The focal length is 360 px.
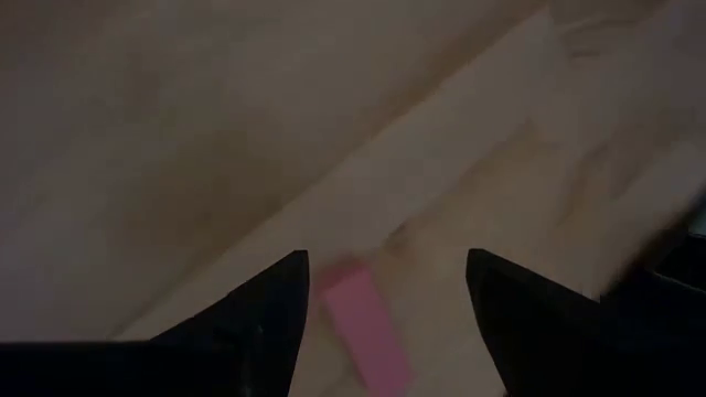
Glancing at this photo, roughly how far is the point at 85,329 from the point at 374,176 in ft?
0.475

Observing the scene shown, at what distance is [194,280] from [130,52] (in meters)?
0.098

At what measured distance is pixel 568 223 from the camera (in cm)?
24.6

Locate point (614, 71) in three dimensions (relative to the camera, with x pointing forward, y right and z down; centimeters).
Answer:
(23.1, 17.0, -8.5)

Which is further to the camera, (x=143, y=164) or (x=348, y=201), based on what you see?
(x=348, y=201)

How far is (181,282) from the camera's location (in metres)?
0.160

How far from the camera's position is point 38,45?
0.125m

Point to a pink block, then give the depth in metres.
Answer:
[364,331], 0.202 metres

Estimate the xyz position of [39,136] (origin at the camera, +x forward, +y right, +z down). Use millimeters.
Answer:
(130, -117, -24)

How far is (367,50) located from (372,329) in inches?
5.86

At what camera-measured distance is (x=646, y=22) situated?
0.760 ft

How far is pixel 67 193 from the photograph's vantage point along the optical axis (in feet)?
0.450

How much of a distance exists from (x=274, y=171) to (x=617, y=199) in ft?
0.816

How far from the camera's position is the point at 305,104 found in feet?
0.536

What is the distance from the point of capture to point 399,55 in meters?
0.175

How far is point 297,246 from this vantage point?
0.176 m

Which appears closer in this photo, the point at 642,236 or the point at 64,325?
the point at 64,325

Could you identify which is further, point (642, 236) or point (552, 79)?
point (642, 236)
